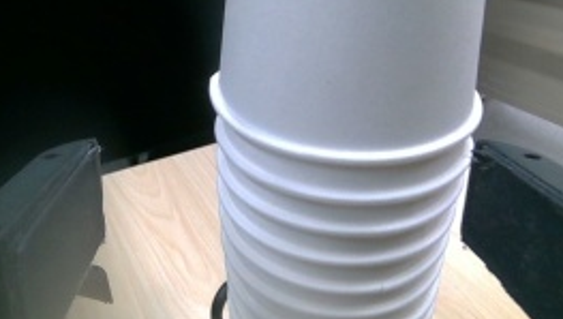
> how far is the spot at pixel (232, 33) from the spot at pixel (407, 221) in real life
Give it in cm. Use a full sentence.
distance from the spot at pixel (407, 221) to the spot at pixel (232, 33) is roughly 7.7 cm
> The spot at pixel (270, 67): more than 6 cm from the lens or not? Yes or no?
Yes
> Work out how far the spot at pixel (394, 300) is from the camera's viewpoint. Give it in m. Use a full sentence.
Looking through the camera, the spot at pixel (394, 300) is about 0.160 m away.
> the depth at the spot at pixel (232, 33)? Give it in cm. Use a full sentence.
The spot at pixel (232, 33) lies at roughly 13.8 cm from the camera.
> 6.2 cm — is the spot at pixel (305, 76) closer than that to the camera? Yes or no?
No
